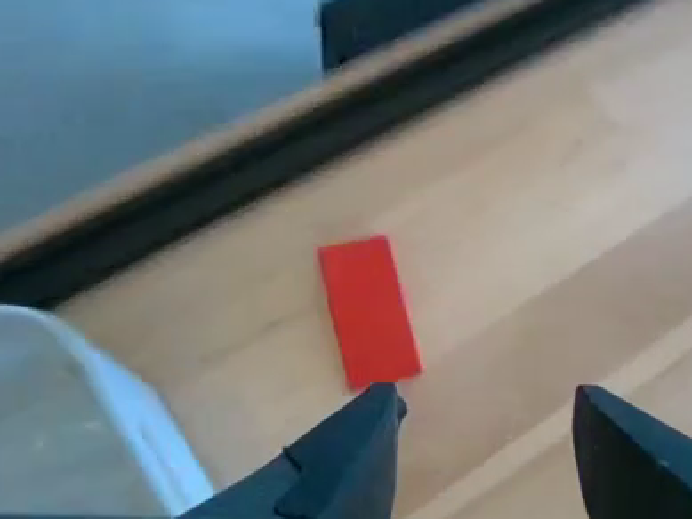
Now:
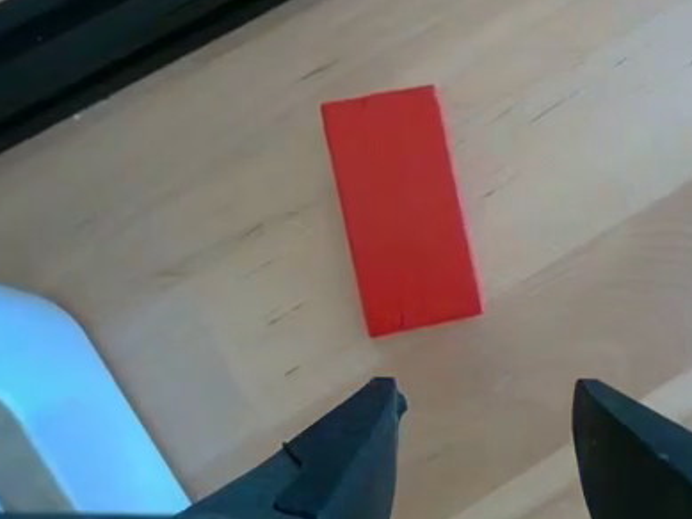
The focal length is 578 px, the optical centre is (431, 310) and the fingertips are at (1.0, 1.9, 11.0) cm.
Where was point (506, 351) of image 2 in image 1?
[439, 397]
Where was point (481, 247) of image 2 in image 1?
[418, 332]
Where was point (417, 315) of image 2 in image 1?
[380, 374]
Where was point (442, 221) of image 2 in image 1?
[394, 315]
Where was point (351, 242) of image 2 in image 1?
[336, 330]
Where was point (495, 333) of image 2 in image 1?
[431, 385]
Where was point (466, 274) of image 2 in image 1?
[411, 347]
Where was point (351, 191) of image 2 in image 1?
[336, 298]
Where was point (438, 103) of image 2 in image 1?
[389, 245]
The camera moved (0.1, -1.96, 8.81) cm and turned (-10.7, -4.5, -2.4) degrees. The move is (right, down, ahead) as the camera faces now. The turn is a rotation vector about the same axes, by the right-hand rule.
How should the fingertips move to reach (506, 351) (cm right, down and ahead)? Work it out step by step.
Same point in image 1: (439, 397)
Lens distortion: small
Without the rotation = (439, 397) rotated by (10.7, 4.5, 2.4) degrees = (483, 290)
Disparity in y = 290 − 351 = -61 px
Pixels from centre = 290 − 310 = -20 px
Depth = (focal length × move down − pixels from centre × move ahead) ÷ disparity = (578 × (-1.96) − (-20) × 8.81) ÷ (-61) = (-1132.88 − (-176.2)) ÷ (-61) = -956.68 ÷ (-61) = 15.7 cm
Right of the camera = (x − centre x) × depth ÷ focal length = (506 − 431) × 15.7 ÷ 578 = 2.0 cm
Down from the camera = (y − centre y) × depth ÷ focal length = (351 − 310) × 15.7 ÷ 578 = 1.1 cm
Offset = (right, down, depth) − fingertips = (2.0, 1.1, 15.7) − (1.0, 1.9, 11.0) = (1.0, -0.8, 4.7) cm
Would closing now pinch that exact spot? no
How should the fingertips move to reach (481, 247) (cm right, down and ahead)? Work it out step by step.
Same point in image 1: (418, 332)
Lens distortion: small
Without the rotation = (418, 332) rotated by (10.7, 4.5, 2.4) degrees = (465, 224)
Disparity in y = 224 − 247 = -23 px
Pixels from centre = 224 − 310 = -86 px
Depth = (focal length × move down − pixels from centre × move ahead) ÷ disparity = (578 × (-1.96) − (-86) × 8.81) ÷ (-23) = (-1132.88 − (-757.66)) ÷ (-23) = -375.22 ÷ (-23) = 16.3 cm
Right of the camera = (x − centre x) × depth ÷ focal length = (481 − 431) × 16.3 ÷ 578 = 1.4 cm
Down from the camera = (y − centre y) × depth ÷ focal length = (247 − 310) × 16.3 ÷ 578 = -1.8 cm
Offset = (right, down, depth) − fingertips = (1.4, -1.8, 16.3) − (1.0, 1.9, 11.0) = (0.4, -3.7, 5.3) cm
Would closing now pinch that exact spot? no
